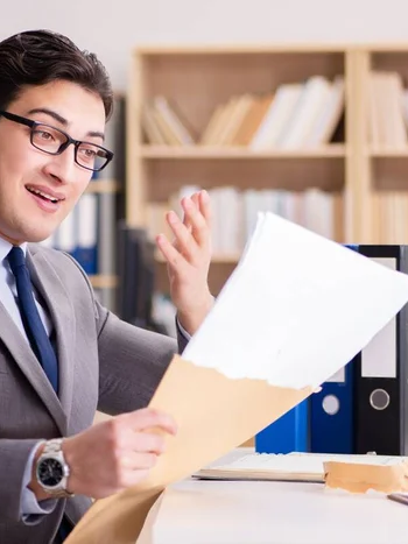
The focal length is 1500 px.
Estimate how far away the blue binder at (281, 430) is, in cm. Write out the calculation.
Edge pixels: (305, 399), (305, 451)
Physical size ≈ 7.9 cm
Apparent size = 451 − 399 = 52 px
Distance from the camera = focal length × physical size / apparent size = 1500 × 7.9 / 52 = 227.9 cm
